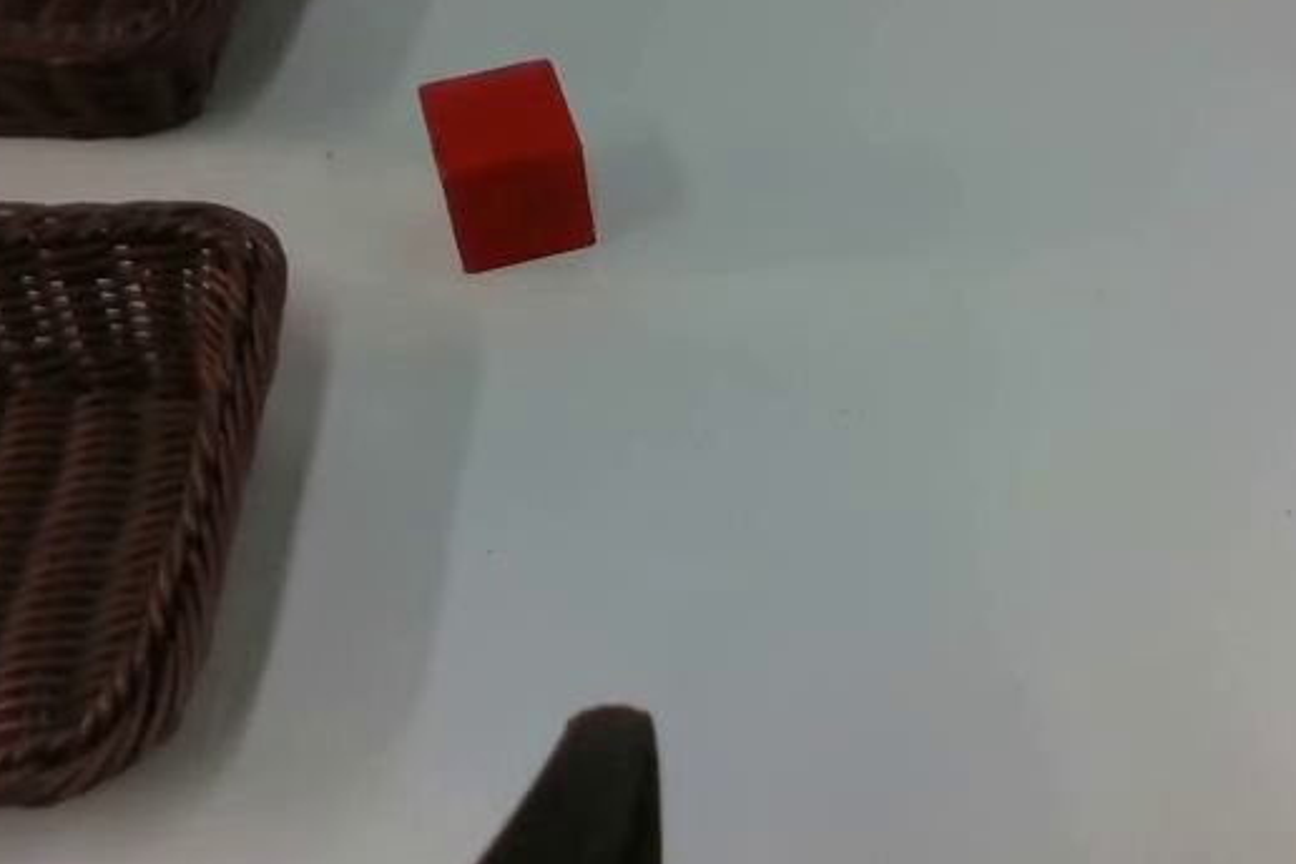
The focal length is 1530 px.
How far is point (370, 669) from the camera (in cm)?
44.5
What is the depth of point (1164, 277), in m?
0.530
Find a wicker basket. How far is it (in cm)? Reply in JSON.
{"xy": [101, 337], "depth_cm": 49.4}
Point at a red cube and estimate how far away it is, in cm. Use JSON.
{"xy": [503, 134], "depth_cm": 51.9}
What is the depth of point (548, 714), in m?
0.432
